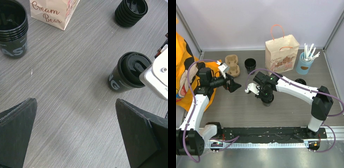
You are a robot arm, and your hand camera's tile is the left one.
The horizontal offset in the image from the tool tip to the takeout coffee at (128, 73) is 11 cm right.
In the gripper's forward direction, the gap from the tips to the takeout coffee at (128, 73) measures 13 cm.
